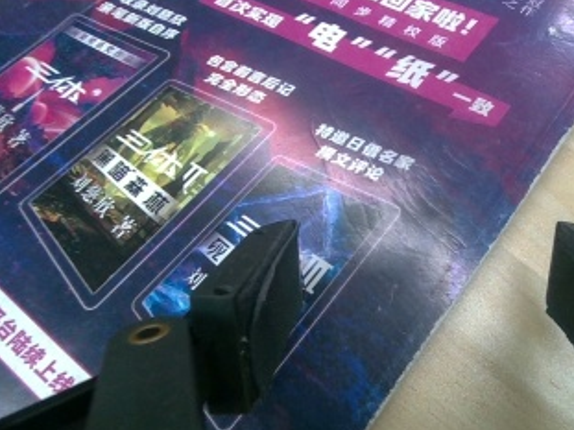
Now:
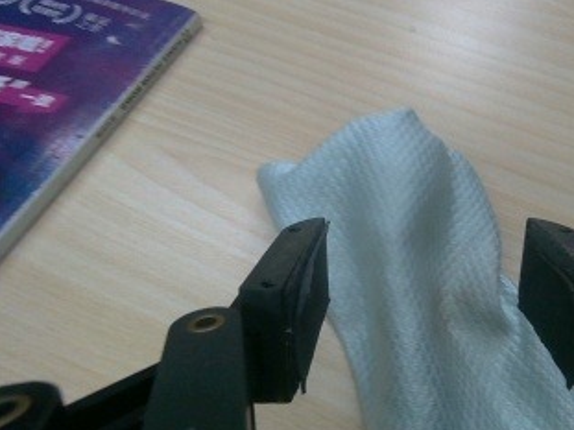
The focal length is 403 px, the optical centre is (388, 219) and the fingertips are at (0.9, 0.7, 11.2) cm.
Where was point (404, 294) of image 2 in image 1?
out of view
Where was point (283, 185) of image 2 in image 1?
out of view
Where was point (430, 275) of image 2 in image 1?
out of view
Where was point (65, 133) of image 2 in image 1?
[514, 163]
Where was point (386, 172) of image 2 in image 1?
out of view
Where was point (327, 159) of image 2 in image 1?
out of view
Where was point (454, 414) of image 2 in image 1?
out of view
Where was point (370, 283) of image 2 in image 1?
out of view
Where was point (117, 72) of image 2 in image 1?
[566, 82]
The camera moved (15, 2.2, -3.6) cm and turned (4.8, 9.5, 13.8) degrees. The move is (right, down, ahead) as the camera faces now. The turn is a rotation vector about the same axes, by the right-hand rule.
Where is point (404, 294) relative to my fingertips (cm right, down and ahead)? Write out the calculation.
Same point in image 1: out of view, so can't triangulate
Estimated depth ≈ 13.8 cm
Right of the camera = (x - centre x) * depth / focal length = (404 - 388) * 13.8 / 403 = 0.5 cm
Down from the camera = (y - centre y) * depth / focal length = (294 - 219) * 13.8 / 403 = 2.6 cm
Offset = (right, down, depth) - fingertips = (0.5, 2.6, 13.8) - (0.9, 0.7, 11.2) = (-0.4, 1.9, 2.6) cm
If I closed now, would that point be between the fingertips? no
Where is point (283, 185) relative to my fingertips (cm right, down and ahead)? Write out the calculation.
Same point in image 1: out of view, so can't triangulate
Estimated depth ≈ 16.0 cm
Right of the camera = (x - centre x) * depth / focal length = (283 - 388) * 16.0 / 403 = -4.2 cm
Down from the camera = (y - centre y) * depth / focal length = (185 - 219) * 16.0 / 403 = -1.3 cm
Offset = (right, down, depth) - fingertips = (-4.2, -1.3, 16.0) - (0.9, 0.7, 11.2) = (-5.1, -2.0, 4.8) cm
If I closed now, would that point be between the fingertips? no
